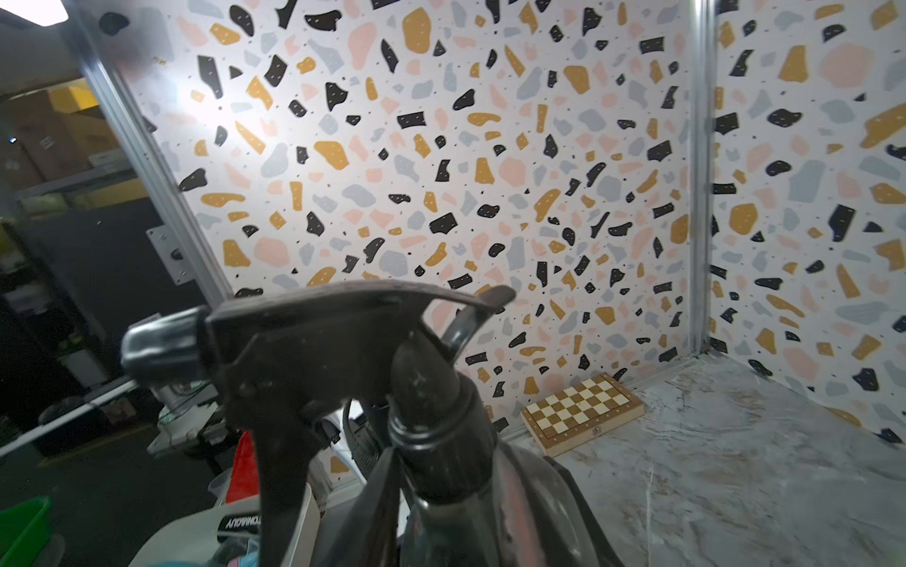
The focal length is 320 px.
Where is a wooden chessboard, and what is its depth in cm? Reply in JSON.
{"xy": [577, 414], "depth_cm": 71.4}
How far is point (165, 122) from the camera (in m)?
0.512
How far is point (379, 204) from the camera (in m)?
0.625
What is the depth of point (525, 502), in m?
0.074
